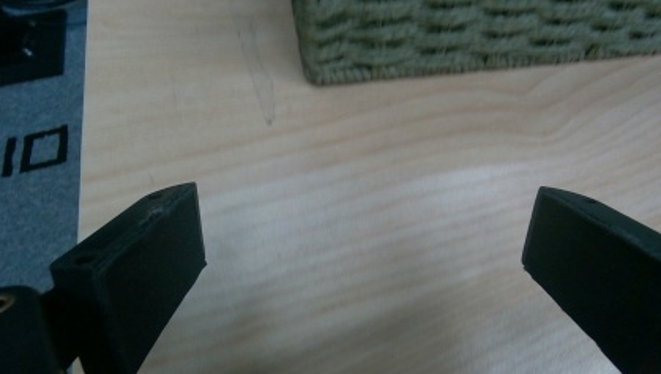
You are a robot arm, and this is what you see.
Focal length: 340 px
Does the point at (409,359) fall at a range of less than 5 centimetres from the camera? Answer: no
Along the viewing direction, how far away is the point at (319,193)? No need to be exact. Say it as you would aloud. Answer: fourteen centimetres
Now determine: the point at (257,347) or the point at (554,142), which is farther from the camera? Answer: the point at (554,142)
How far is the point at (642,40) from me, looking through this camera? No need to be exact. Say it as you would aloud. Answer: seventeen centimetres
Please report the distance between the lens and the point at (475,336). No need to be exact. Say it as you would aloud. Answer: eleven centimetres
